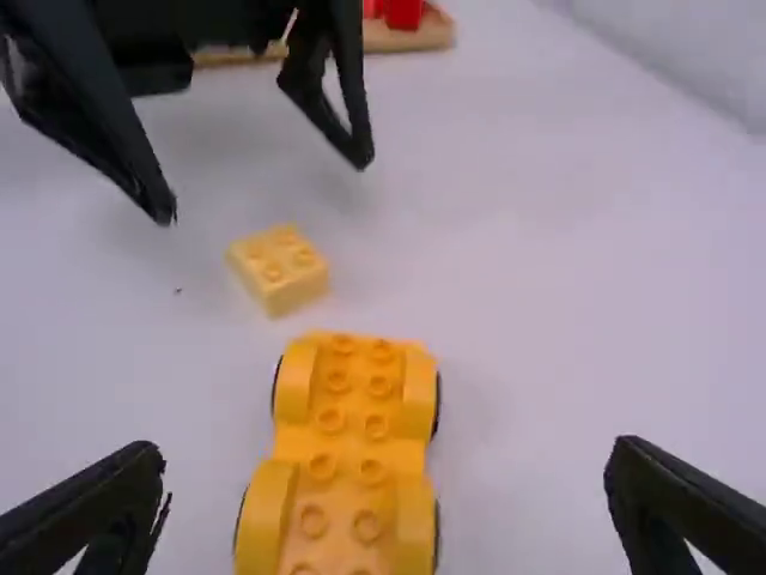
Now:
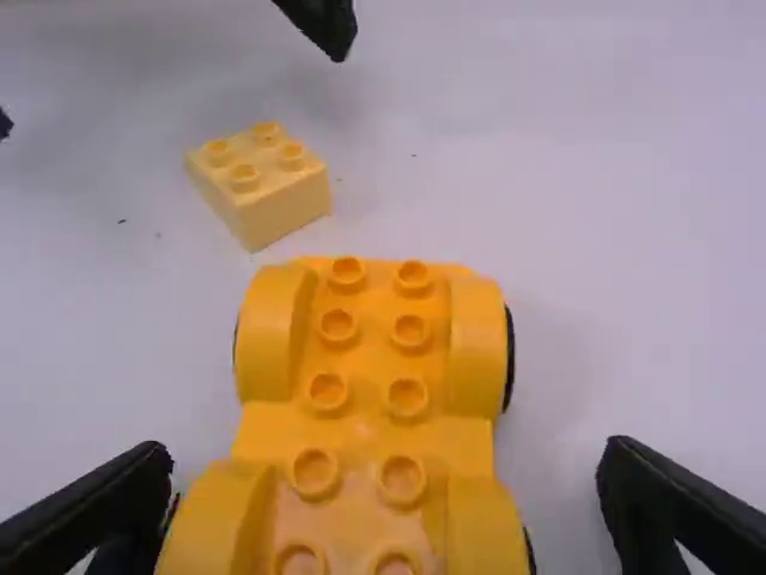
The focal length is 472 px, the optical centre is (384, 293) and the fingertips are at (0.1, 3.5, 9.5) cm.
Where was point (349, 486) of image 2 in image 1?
[341, 476]
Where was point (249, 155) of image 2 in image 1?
[275, 252]
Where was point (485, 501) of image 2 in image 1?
[416, 487]
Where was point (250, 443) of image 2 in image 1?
[284, 449]
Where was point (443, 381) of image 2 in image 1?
[397, 417]
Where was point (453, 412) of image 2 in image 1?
[402, 436]
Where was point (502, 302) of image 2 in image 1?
[434, 370]
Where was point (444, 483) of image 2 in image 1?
[394, 476]
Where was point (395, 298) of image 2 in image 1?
[371, 364]
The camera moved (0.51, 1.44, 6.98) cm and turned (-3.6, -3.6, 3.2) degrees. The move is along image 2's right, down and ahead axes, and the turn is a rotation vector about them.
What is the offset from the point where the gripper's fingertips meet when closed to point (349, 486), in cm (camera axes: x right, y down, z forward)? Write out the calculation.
Match in image 1: (341, 476)
Lens distortion: small
Corrected for the turn = (341, 476) rotated by (3.6, 3.6, -3.2) degrees = (381, 443)
Shift in y = 443 - 486 = -43 px
Pixels from centre = 443 - 293 = 150 px
Depth = (focal length × move down - pixels from centre × move ahead) / shift = (472 × 1.44 - 150 × 6.98) / (-43) = (679.68 - 1047) / (-43) = -367.32 / (-43) = 8.5 cm
Right of the camera = (x - centre x) × depth / focal length = (349 - 384) × 8.5 / 472 = -0.6 cm
Down from the camera = (y - centre y) × depth / focal length = (486 - 293) × 8.5 / 472 = 3.5 cm
Offset = (right, down, depth) - fingertips = (-0.6, 3.5, 8.5) - (0.1, 3.5, 9.5) = (-0.7, 0.0, -1.0) cm
Between the fingers? yes
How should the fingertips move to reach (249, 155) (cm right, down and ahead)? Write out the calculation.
Match in image 1: (275, 252)
Lens distortion: small
Corrected for the turn = (275, 252) rotated by (3.6, 3.6, -3.2) degrees = (302, 228)
Shift in y = 228 - 155 = 73 px
Pixels from centre = 228 - 293 = -65 px
Depth = (focal length × move down - pixels from centre × move ahead) / shift = (472 × 1.44 - (-65) × 6.98) / 73 = (679.68 - (-453.7)) / 73 = 1133.38 / 73 = 15.5 cm
Right of the camera = (x - centre x) × depth / focal length = (249 - 384) × 15.5 / 472 = -4.4 cm
Down from the camera = (y - centre y) × depth / focal length = (155 - 293) × 15.5 / 472 = -4.5 cm
Offset = (right, down, depth) - fingertips = (-4.4, -4.5, 15.5) - (0.1, 3.5, 9.5) = (-4.5, -8.0, 6.0) cm
Between the fingers? no
